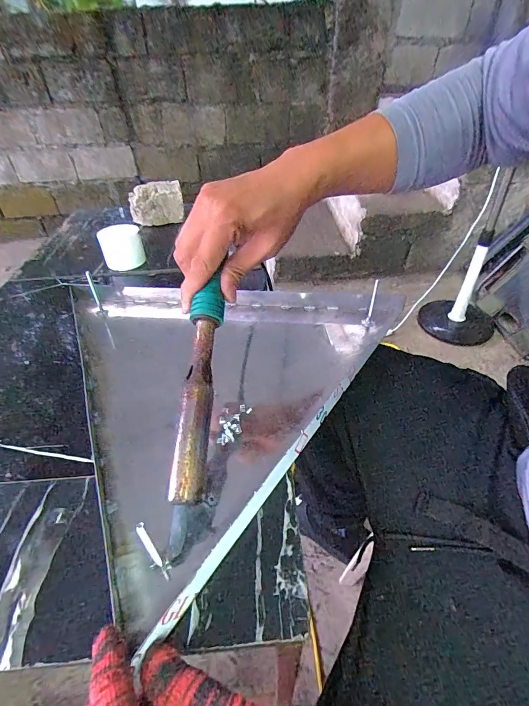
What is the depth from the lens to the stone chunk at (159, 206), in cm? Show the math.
Edge pixels: (128, 202), (183, 202)
Real span parallel to the image plane ≈ 11.2 cm
Span in the image = 183 - 128 = 55 px
Focal length ≈ 360 px
Distance from the camera = focal length × real span / span in the image = 360 × 11.2 / 55 = 73.3 cm
